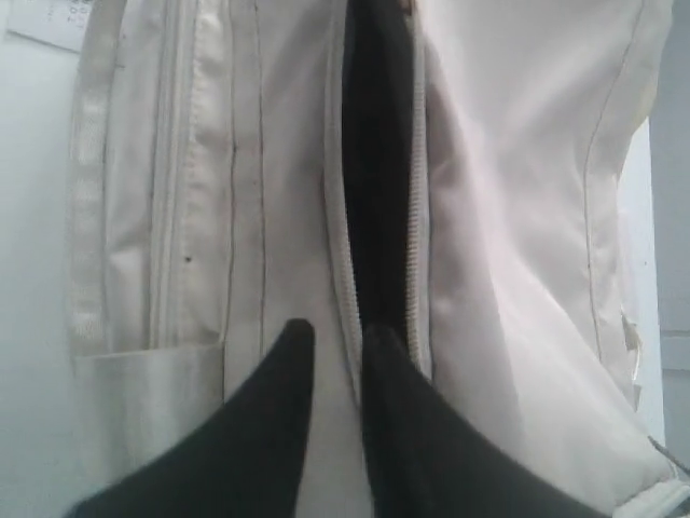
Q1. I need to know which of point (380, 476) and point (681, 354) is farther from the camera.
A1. It's point (681, 354).

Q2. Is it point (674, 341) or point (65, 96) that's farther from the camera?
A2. I'd go with point (674, 341).

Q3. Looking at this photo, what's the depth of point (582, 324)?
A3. Maybe 32.4 cm.

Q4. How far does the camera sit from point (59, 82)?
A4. Approximately 30.5 cm.

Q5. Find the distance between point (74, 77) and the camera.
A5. Roughly 30.8 cm from the viewpoint.

